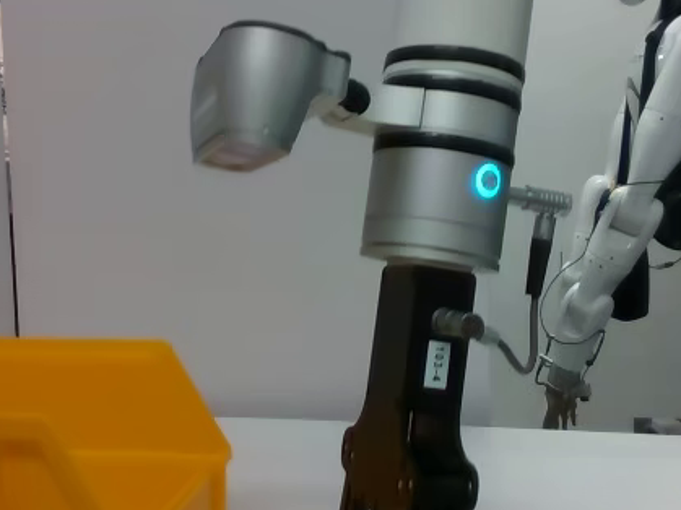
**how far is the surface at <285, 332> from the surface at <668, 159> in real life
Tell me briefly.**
Roughly 122.5 centimetres in a straight line.

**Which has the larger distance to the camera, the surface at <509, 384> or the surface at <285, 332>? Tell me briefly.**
The surface at <509, 384>, I'd say.

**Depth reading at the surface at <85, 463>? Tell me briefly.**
54.3 centimetres from the camera.

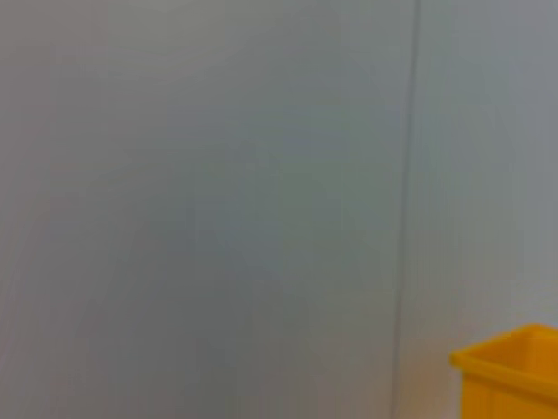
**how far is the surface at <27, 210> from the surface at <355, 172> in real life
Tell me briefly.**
Roughly 25.0 centimetres in a straight line.

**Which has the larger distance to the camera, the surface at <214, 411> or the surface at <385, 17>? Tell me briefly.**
The surface at <385, 17>, I'd say.

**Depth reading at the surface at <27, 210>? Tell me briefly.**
27.8 centimetres from the camera.

